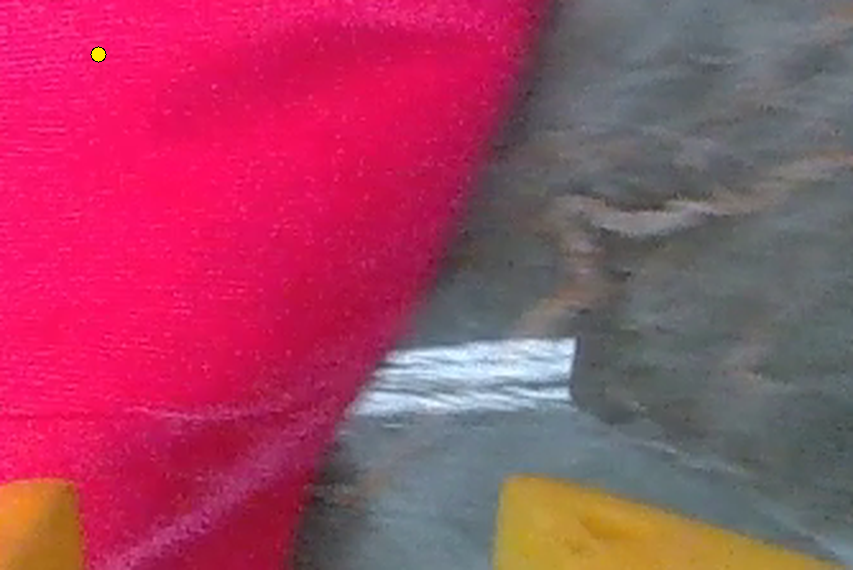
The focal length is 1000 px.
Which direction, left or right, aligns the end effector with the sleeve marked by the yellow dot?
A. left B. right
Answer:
A.
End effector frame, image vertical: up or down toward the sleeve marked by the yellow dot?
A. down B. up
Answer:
B.
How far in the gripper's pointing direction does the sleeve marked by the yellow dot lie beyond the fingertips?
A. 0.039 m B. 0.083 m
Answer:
A.
